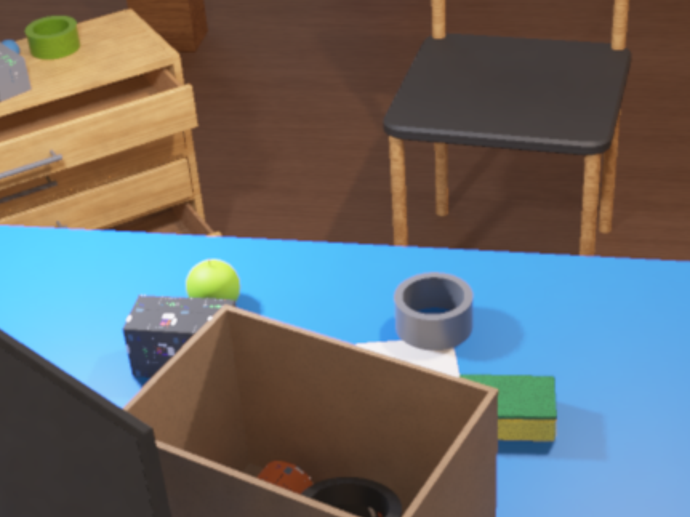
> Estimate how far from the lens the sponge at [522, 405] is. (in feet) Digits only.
4.6
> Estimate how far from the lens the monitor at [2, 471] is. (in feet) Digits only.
3.4
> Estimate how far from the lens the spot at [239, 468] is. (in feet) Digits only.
4.6
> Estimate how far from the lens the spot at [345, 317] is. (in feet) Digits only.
5.3
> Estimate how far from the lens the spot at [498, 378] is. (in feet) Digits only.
4.8
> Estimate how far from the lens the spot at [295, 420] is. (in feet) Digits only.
4.4
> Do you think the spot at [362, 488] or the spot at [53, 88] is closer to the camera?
spot at [362, 488]
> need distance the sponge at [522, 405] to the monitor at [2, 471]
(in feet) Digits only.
2.0
